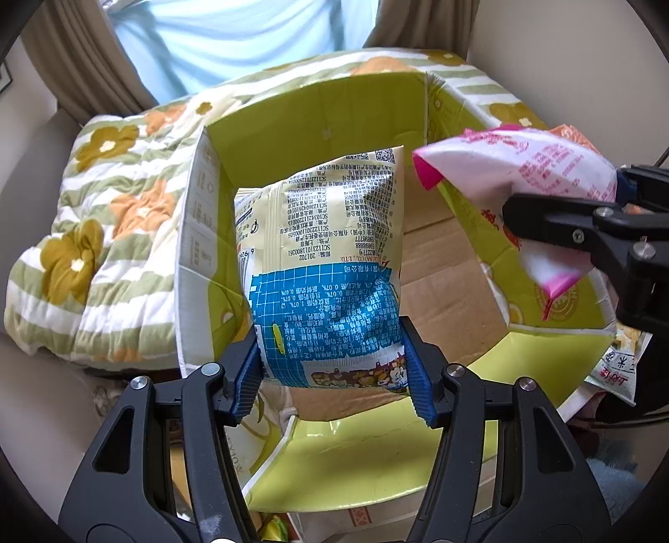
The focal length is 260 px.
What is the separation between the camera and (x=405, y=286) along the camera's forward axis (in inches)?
9.55

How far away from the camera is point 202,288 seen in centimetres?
15.0

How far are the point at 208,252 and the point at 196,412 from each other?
0.445 ft

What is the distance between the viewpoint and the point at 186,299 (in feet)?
0.430

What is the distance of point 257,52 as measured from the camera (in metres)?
0.982

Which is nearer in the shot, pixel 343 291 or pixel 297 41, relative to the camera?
pixel 343 291

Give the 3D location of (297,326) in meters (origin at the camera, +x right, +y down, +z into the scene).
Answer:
(-0.012, 0.024, 0.086)

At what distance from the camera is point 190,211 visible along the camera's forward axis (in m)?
0.162

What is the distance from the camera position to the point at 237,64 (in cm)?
100.5

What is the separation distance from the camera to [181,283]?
0.132 m

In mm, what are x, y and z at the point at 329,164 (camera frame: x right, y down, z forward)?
(-2, -39, 103)

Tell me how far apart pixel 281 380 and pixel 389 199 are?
87 mm

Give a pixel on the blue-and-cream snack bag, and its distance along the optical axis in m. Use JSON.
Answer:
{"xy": [322, 267], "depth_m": 0.090}

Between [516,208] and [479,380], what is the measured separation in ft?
0.207

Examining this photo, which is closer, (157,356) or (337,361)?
(337,361)

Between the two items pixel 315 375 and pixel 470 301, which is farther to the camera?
pixel 470 301

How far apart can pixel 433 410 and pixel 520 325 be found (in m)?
0.193

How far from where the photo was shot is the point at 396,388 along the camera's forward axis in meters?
0.090
